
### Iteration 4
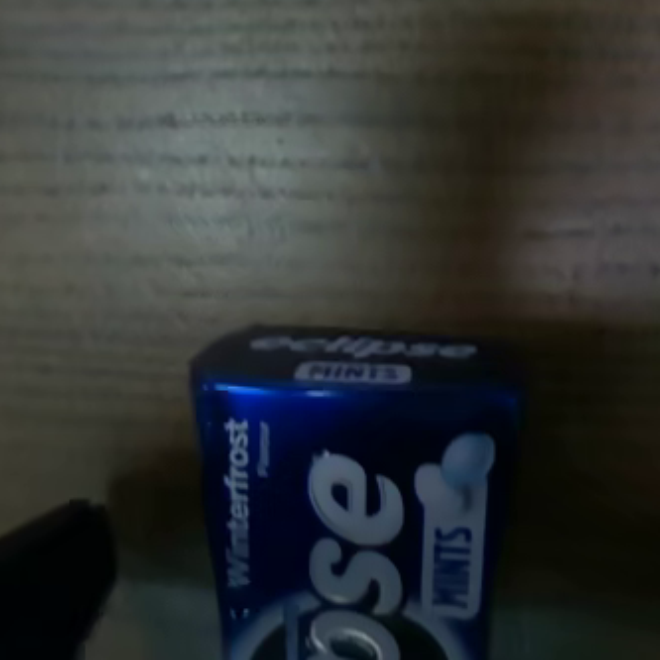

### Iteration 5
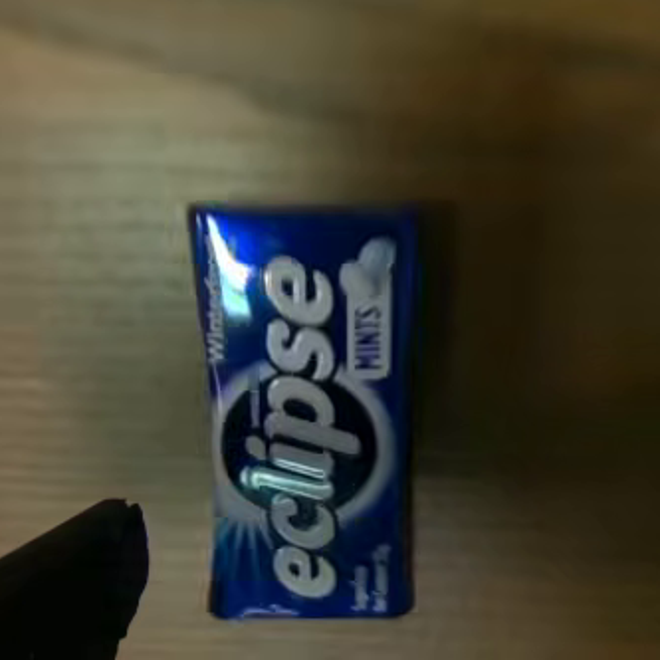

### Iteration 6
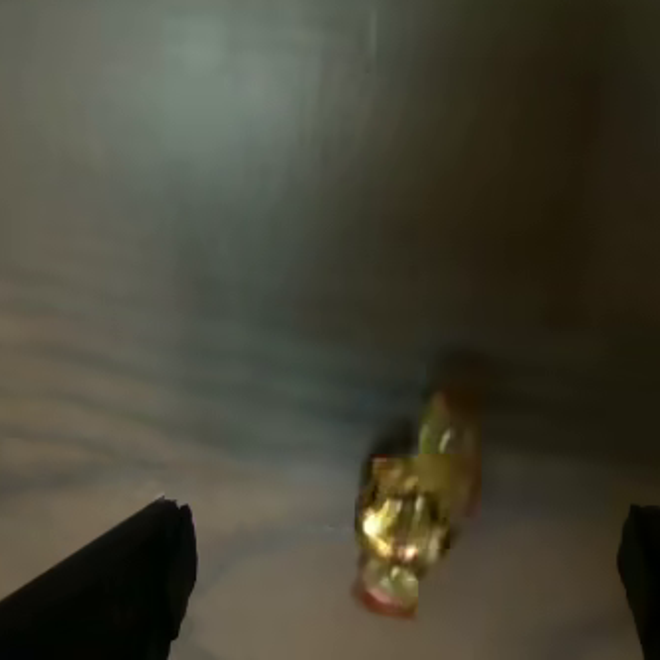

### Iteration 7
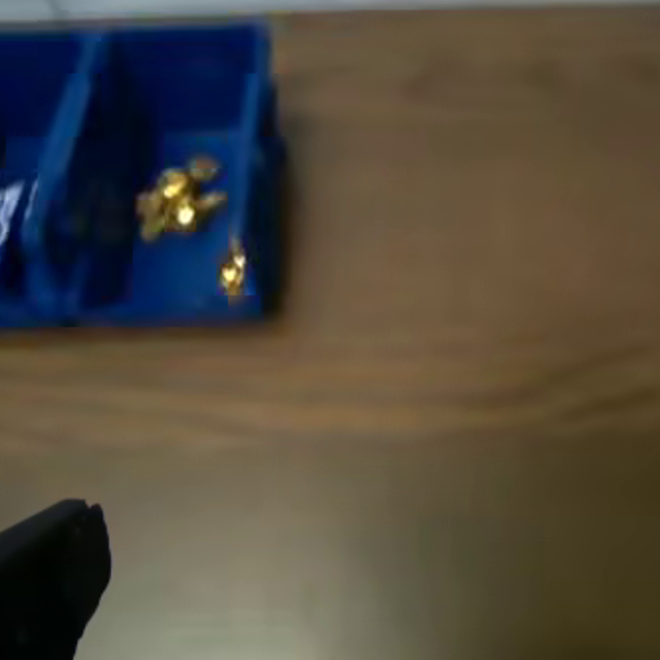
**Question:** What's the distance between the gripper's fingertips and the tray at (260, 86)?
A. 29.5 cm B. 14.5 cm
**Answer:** A.

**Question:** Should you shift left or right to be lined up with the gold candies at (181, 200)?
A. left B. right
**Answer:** A.

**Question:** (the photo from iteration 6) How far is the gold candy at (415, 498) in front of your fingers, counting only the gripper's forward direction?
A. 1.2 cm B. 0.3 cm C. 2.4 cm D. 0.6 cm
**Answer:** C.

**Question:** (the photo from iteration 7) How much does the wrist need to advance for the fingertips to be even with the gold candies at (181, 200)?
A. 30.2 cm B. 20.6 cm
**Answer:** A.

